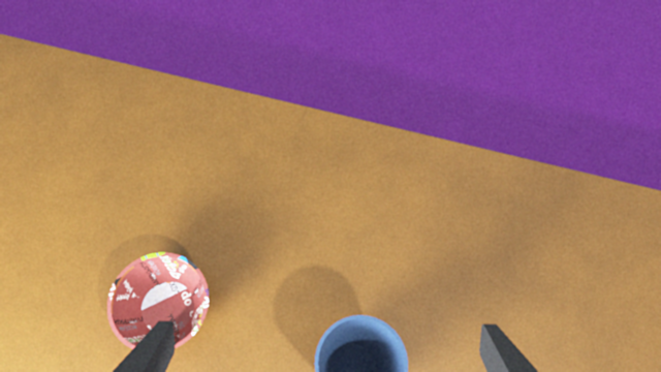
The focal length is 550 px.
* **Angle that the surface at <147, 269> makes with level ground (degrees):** 67
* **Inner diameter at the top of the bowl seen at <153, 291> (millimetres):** 91
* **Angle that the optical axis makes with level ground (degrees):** 69
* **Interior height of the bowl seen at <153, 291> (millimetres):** 40
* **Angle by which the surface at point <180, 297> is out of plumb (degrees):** 90
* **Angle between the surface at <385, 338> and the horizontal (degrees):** 83
